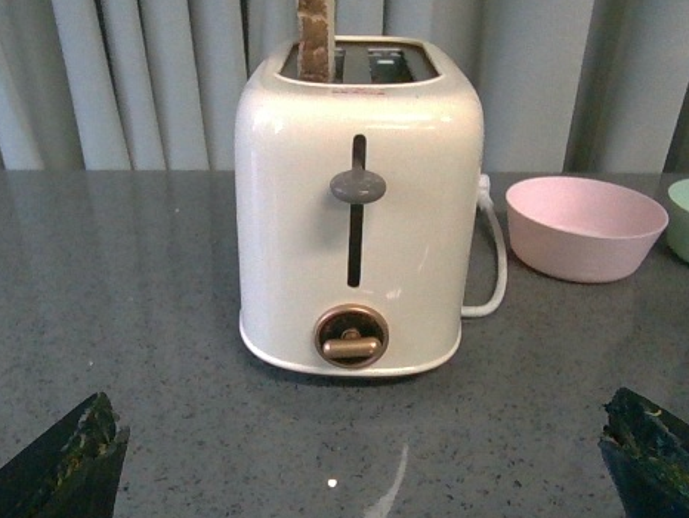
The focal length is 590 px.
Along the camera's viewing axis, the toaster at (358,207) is 27.5 centimetres out.
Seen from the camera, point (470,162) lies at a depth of 28.5 centimetres.
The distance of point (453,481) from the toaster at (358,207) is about 13.8 centimetres.
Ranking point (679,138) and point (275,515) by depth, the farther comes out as point (679,138).
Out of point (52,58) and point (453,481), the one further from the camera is point (52,58).
